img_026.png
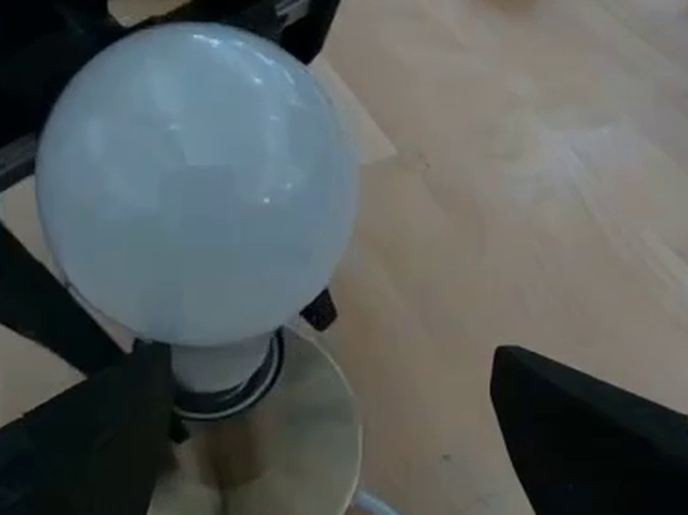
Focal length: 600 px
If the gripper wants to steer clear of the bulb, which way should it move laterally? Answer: right
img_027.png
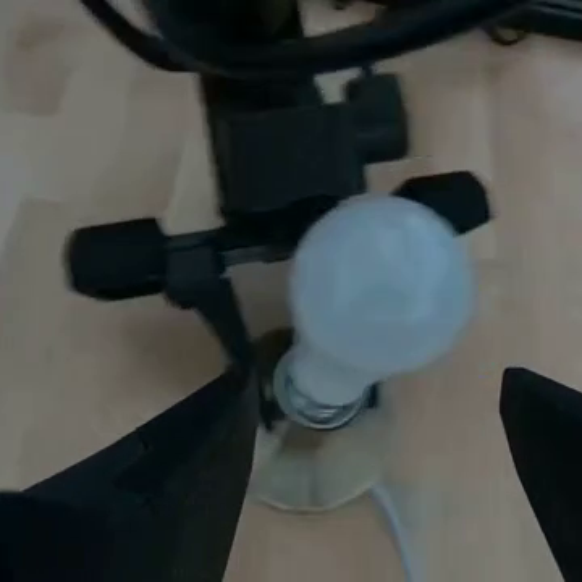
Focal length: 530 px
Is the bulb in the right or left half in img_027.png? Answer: right
